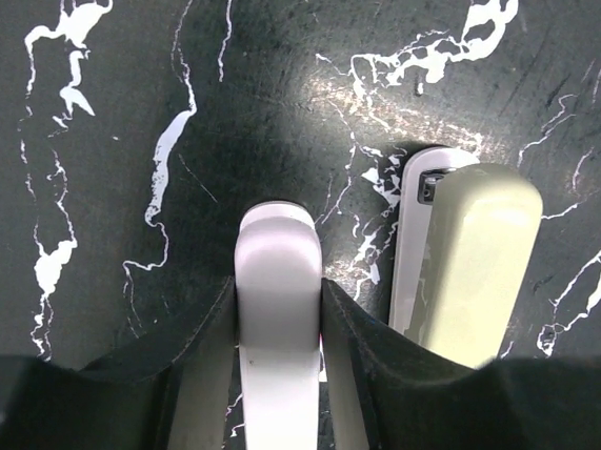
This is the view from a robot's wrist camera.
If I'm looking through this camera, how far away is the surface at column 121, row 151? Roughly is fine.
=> About 16 centimetres
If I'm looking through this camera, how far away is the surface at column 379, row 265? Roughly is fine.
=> About 18 centimetres
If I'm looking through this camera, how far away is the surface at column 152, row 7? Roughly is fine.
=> About 14 centimetres
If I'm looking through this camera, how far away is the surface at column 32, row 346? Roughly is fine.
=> About 18 centimetres
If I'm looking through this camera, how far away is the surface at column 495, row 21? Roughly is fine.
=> About 15 centimetres
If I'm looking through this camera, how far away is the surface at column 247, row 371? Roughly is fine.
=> About 14 centimetres
